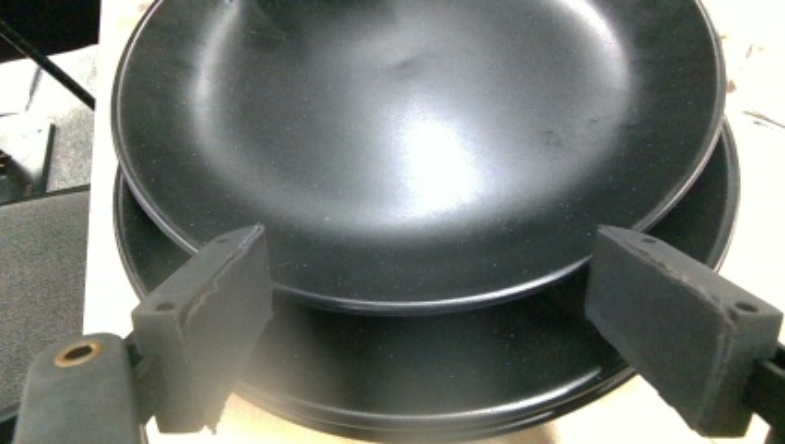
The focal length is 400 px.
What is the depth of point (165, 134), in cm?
14.5
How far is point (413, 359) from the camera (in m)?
0.108
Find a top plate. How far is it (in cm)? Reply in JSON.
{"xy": [432, 134], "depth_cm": 15.4}
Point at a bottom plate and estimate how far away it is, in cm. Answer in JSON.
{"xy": [474, 374], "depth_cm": 10.4}
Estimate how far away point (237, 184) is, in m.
0.144
